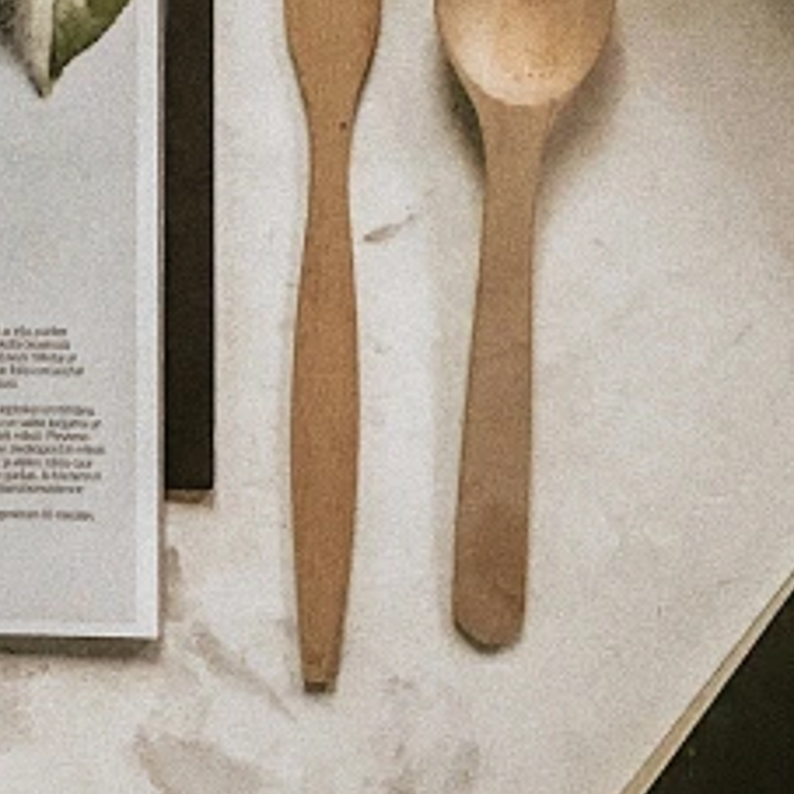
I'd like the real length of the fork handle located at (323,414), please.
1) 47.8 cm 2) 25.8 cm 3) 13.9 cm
3)
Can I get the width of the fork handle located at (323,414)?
1.5 cm
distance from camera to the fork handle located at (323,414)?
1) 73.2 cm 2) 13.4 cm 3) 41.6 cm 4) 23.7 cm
1)
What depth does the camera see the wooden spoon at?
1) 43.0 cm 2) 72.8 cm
2)
